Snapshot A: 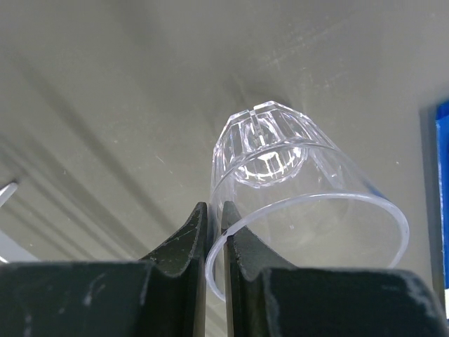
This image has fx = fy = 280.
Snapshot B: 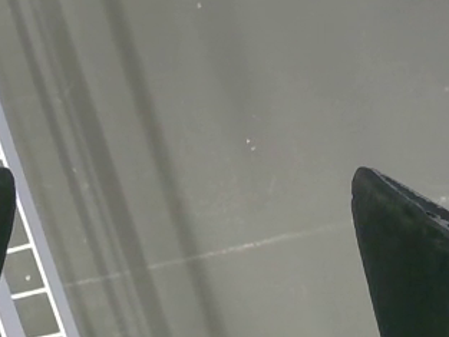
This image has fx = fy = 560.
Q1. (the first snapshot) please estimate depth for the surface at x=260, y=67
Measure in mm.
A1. 167

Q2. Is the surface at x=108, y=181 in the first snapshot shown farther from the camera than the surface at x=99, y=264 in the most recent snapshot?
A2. no

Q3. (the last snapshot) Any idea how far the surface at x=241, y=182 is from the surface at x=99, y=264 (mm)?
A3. 105

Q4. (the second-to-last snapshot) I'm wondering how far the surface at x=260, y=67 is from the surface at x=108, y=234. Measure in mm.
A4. 182

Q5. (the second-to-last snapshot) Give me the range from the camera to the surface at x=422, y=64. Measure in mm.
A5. 174

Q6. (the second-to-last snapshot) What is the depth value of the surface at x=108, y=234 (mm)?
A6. 235

